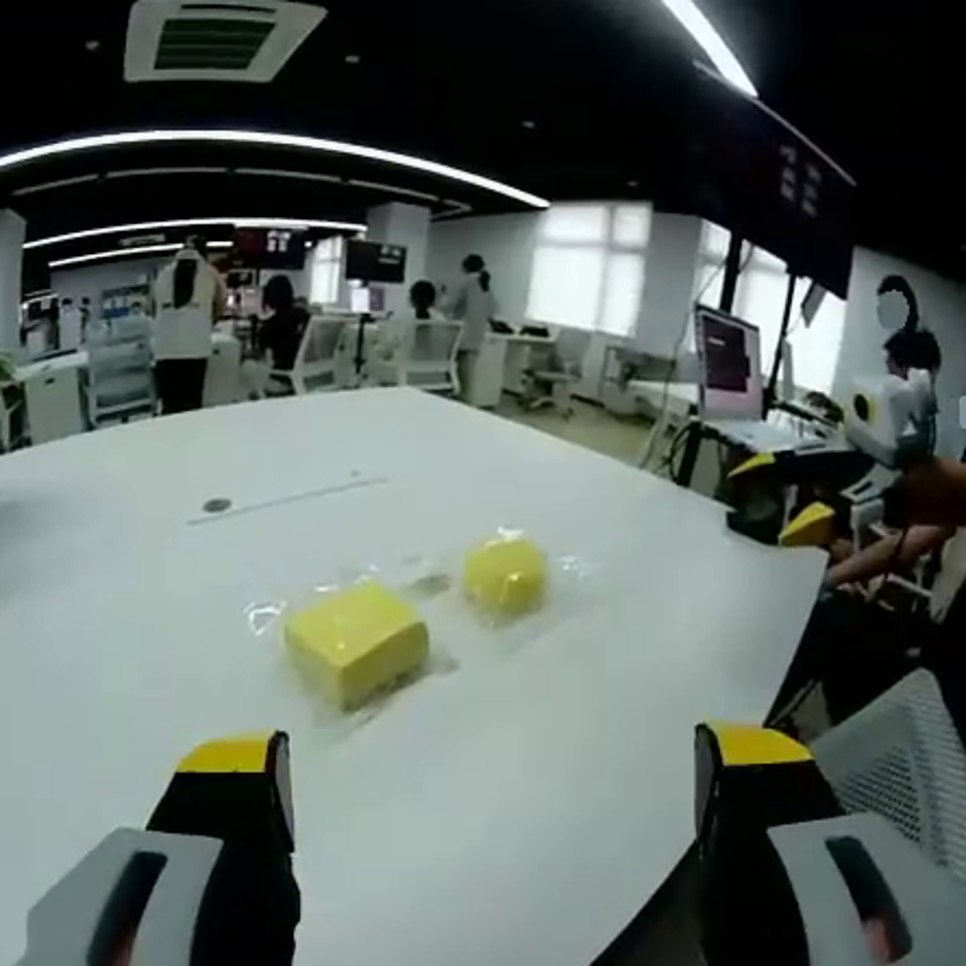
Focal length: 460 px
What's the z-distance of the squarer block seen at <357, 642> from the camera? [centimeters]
~29 cm.
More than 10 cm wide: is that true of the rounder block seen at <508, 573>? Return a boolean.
False
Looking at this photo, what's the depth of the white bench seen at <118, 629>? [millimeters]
~295 mm.
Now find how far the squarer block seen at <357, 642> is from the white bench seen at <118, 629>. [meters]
~0.24 m.
